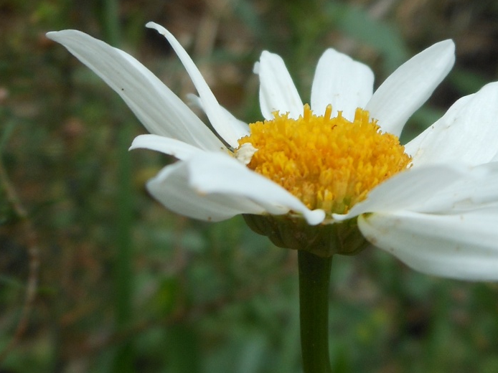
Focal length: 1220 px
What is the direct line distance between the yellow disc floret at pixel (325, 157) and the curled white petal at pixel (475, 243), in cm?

1.7 cm

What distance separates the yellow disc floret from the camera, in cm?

9.7 cm

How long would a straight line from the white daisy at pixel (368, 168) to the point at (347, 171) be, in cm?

0.2 cm

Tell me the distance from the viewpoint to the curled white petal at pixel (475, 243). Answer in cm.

8.5 cm

